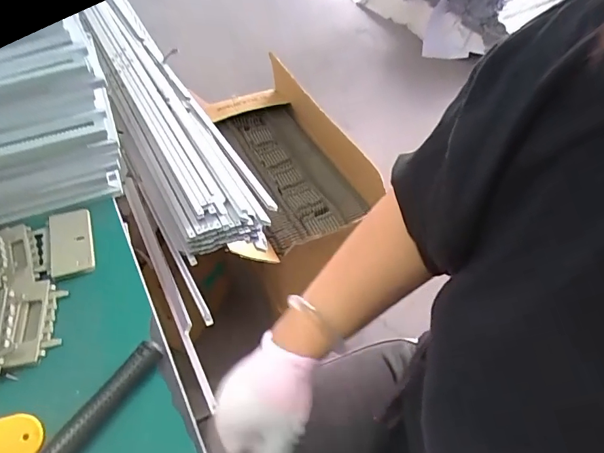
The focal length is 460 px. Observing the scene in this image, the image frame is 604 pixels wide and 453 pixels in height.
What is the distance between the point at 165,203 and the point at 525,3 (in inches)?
63.32

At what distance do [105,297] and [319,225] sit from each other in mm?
607

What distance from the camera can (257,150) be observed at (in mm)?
1186

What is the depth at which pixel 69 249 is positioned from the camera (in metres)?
0.480

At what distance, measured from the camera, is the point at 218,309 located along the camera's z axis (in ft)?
4.262

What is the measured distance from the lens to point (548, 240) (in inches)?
8.91

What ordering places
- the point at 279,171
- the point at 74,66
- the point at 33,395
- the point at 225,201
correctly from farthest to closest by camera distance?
the point at 279,171 → the point at 225,201 → the point at 74,66 → the point at 33,395

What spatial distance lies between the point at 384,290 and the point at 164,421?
23.2 centimetres

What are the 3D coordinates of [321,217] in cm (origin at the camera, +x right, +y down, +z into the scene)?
(4.3, -2.0, 102.5)

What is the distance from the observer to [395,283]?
0.454 metres

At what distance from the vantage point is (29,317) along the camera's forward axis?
42.9 cm

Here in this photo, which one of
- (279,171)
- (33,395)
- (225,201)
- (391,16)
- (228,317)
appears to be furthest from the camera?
(391,16)

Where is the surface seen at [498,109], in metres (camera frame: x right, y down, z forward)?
(0.104, -0.062, 0.245)

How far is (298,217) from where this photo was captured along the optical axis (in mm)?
1030

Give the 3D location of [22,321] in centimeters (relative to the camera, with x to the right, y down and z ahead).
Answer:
(-25.6, 8.6, 42.2)

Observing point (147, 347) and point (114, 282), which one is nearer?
point (147, 347)

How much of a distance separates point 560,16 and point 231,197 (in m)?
0.573

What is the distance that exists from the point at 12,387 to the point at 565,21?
18.41 inches

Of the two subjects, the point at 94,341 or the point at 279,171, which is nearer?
the point at 94,341

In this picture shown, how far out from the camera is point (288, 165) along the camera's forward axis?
1161 millimetres

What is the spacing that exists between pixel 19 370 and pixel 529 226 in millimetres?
415

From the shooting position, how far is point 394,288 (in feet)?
1.489
